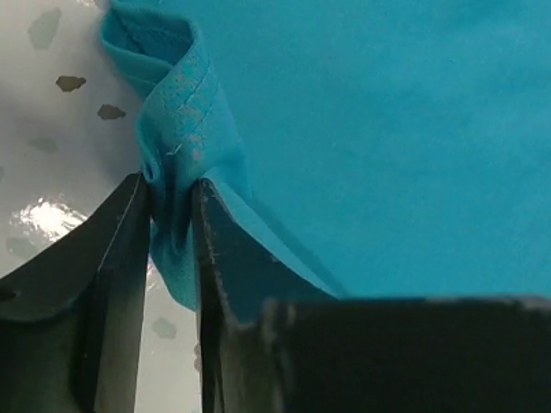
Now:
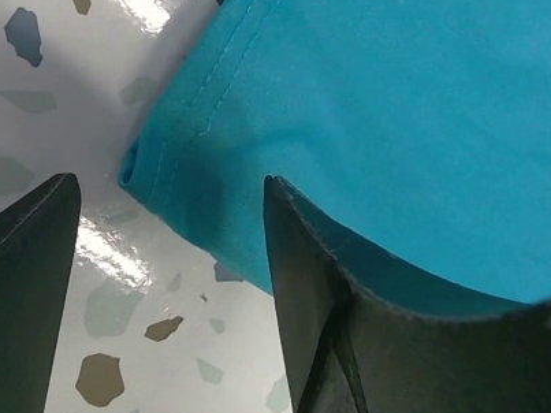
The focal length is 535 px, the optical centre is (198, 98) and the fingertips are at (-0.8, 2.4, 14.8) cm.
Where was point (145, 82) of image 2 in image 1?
out of view
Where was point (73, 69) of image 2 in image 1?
out of view
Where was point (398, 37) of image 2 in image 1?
[260, 87]
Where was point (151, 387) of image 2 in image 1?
out of view
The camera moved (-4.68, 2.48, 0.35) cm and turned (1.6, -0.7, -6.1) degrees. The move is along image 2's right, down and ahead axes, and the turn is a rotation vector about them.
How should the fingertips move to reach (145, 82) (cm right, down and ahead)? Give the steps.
Same point in image 1: out of view, so can't triangulate
Estimated depth ~ 15.8 cm
Right of the camera = (x - centre x) * depth / focal length = (145 - 198) * 15.8 / 535 = -1.6 cm
Down from the camera = (y - centre y) * depth / focal length = (82 - 98) * 15.8 / 535 = -0.5 cm
From the fingertips = (right, down, depth) - fingertips = (-1.6, -0.5, 15.8) - (-0.8, 2.4, 14.8) = (-0.8, -2.9, 1.0) cm
Would the fingertips close on that exact spot? no
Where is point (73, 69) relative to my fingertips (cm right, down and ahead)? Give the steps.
Same point in image 1: out of view, so can't triangulate
Estimated depth ~ 15.0 cm
Right of the camera = (x - centre x) * depth / focal length = (73 - 198) * 15.0 / 535 = -3.5 cm
Down from the camera = (y - centre y) * depth / focal length = (69 - 98) * 15.0 / 535 = -0.8 cm
From the fingertips = (right, down, depth) - fingertips = (-3.5, -0.8, 15.0) - (-0.8, 2.4, 14.8) = (-2.7, -3.2, 0.2) cm
Would the fingertips close on that exact spot? no
